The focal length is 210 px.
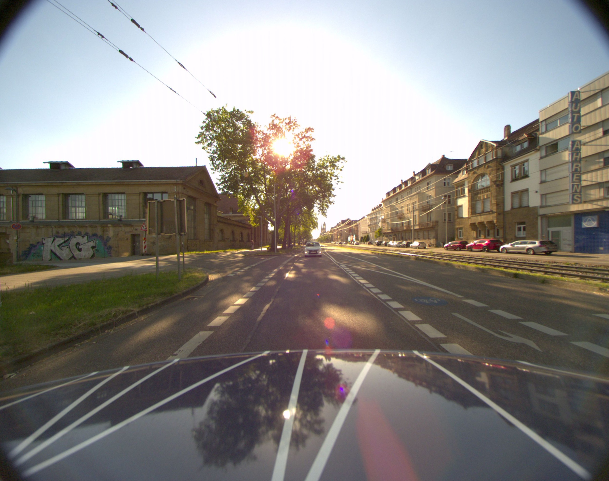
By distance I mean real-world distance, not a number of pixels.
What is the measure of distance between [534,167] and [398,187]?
40192 millimetres

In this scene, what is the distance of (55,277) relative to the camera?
27.3ft

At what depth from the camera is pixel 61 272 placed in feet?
30.5

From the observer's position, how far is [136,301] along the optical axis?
5.42 meters

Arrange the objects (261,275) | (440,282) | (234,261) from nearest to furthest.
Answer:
1. (440,282)
2. (261,275)
3. (234,261)

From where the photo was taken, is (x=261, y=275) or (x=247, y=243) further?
(x=247, y=243)

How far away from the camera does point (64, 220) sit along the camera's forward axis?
77.8 ft

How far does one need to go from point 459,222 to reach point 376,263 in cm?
3351

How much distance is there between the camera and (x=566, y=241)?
22.2 m

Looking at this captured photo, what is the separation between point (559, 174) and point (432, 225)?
22904 millimetres

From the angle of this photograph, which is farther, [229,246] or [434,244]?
[434,244]

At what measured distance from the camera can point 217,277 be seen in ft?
32.2

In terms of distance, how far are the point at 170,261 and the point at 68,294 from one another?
929 centimetres

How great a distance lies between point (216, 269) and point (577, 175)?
33.1 metres

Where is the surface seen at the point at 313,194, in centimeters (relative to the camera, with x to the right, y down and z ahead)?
(109, -728, 3196)

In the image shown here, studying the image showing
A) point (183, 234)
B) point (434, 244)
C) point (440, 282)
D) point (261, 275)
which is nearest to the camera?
point (183, 234)

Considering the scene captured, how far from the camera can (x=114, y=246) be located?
1936 centimetres

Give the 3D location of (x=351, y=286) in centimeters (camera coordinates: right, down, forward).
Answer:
(159, 151, 744)

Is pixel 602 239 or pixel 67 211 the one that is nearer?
pixel 602 239

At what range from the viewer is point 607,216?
1913 cm

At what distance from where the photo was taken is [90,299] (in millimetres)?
5469

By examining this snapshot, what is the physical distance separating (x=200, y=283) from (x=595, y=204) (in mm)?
33111

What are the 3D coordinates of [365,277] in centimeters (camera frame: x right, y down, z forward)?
(250, 146, 892)
